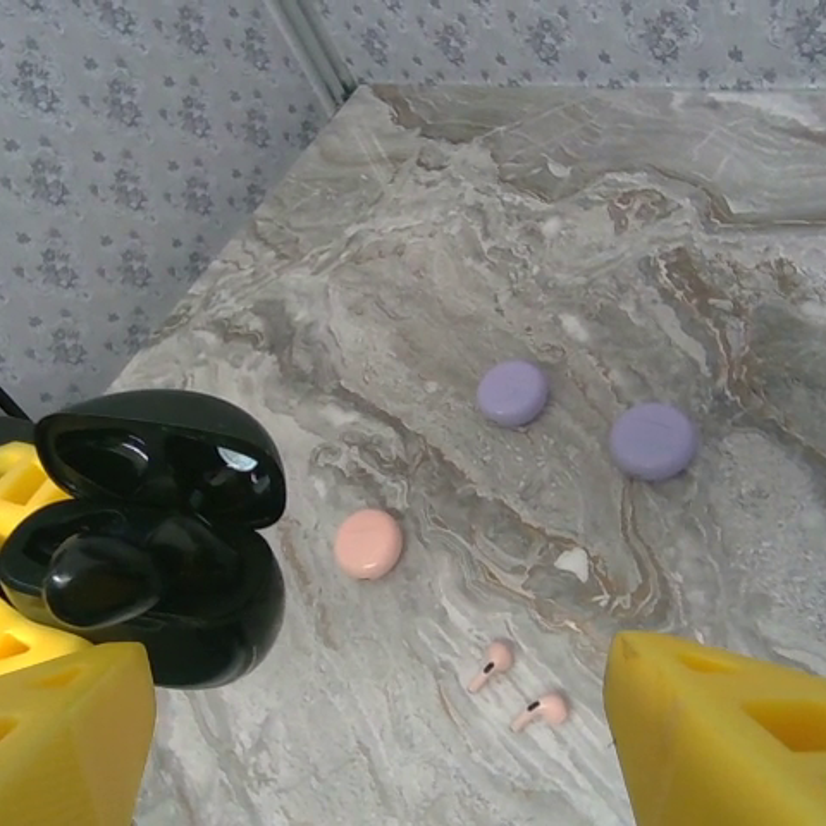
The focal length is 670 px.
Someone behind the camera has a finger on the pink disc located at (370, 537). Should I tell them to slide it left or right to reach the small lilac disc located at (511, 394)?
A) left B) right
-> B
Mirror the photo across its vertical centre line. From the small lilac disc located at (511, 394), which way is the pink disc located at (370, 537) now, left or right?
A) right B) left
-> A
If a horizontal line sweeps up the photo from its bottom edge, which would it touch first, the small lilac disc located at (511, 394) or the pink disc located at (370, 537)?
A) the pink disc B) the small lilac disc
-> A
